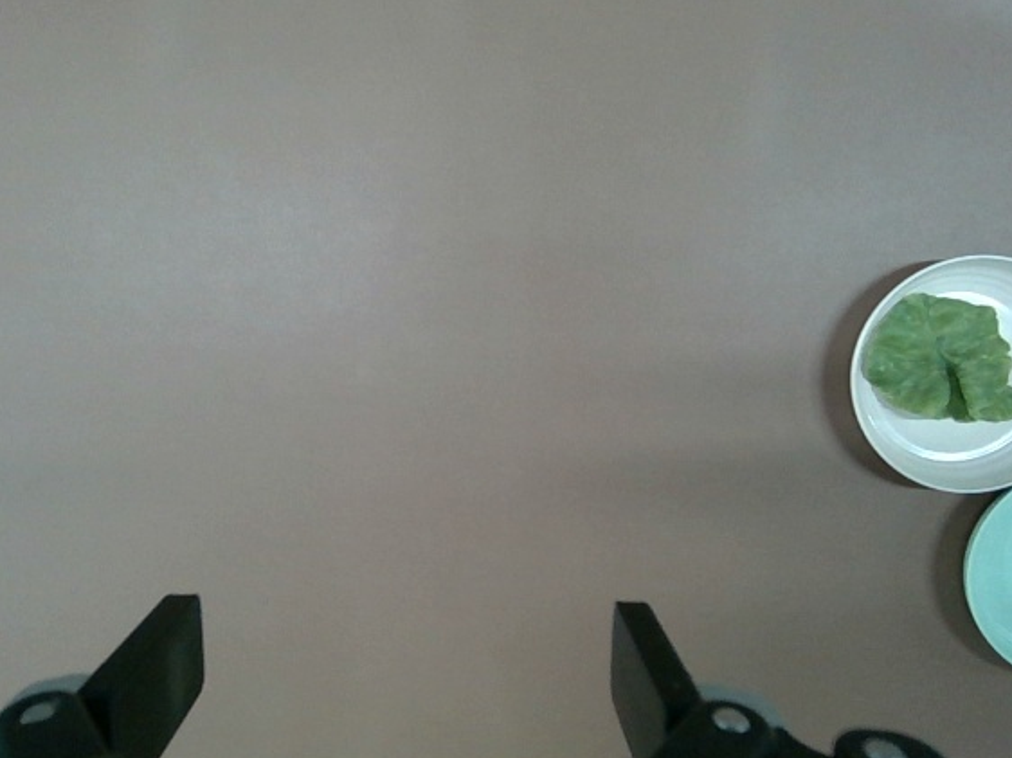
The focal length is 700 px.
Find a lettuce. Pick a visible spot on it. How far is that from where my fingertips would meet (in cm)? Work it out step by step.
Where the fingertips would meet: at (408, 635), depth: about 16.4 cm
Lettuce: at (946, 355), depth: about 58.4 cm
Ahead = object depth - fingertip depth = 58.4 - 16.4 = 42.0 cm
Right of the fingertips: about 42.8 cm
Down from the fingertips: about -7.6 cm
Distance = sqrt(ahead^2 + right^2 + down^2) = sqrt(42.0^2 + 42.8^2 + (-7.6)^2) = 60.4 cm
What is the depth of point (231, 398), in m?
0.64
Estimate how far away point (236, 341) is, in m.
0.63
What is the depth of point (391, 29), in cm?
59.9
